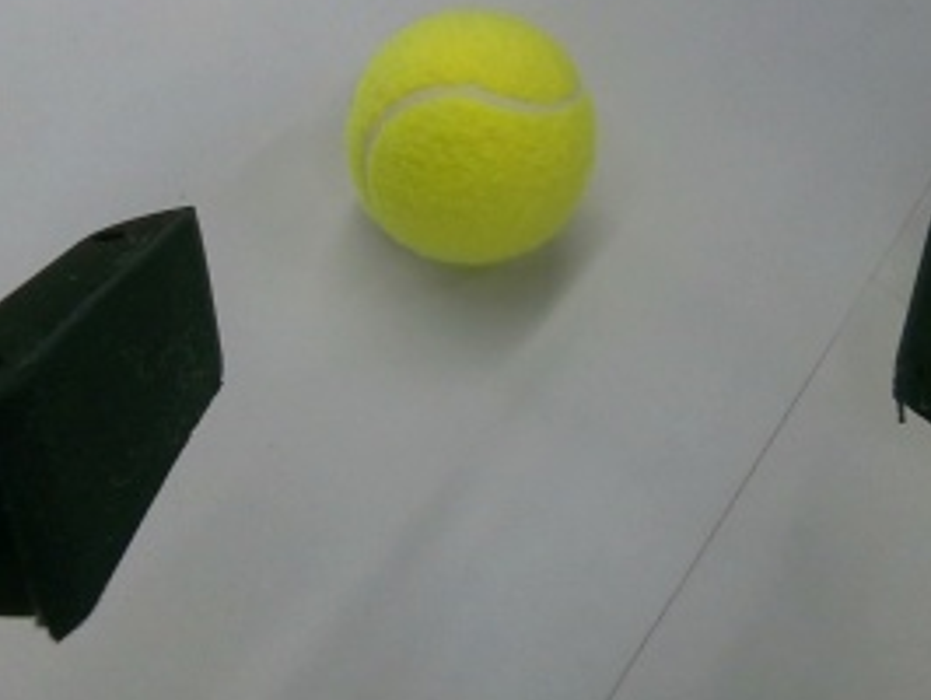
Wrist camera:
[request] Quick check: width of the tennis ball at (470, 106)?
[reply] 0.061 m
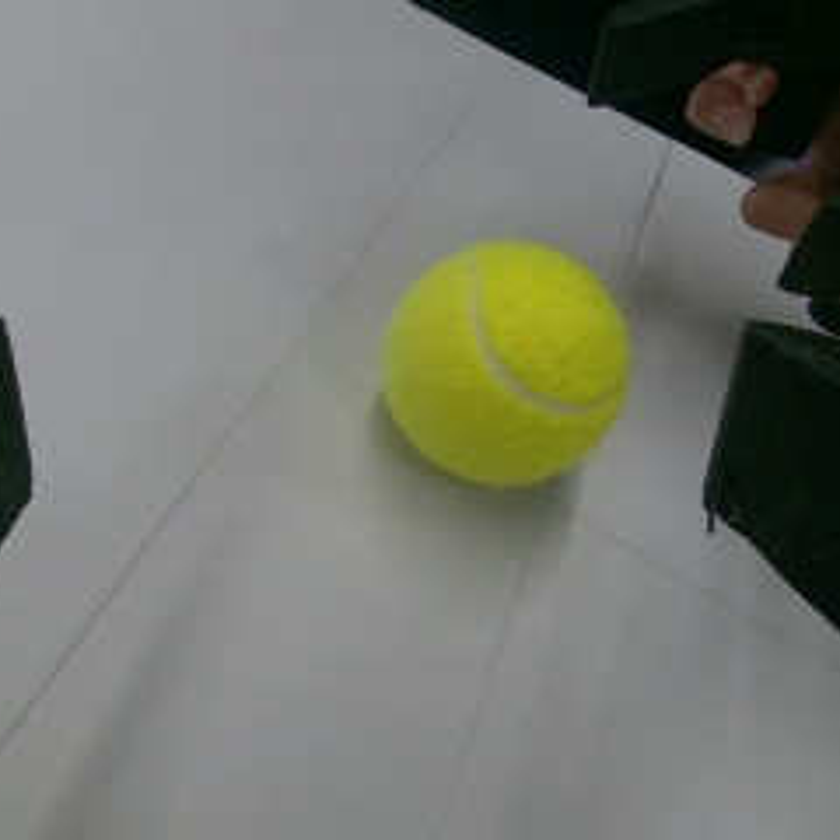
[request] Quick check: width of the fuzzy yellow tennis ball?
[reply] 0.061 m
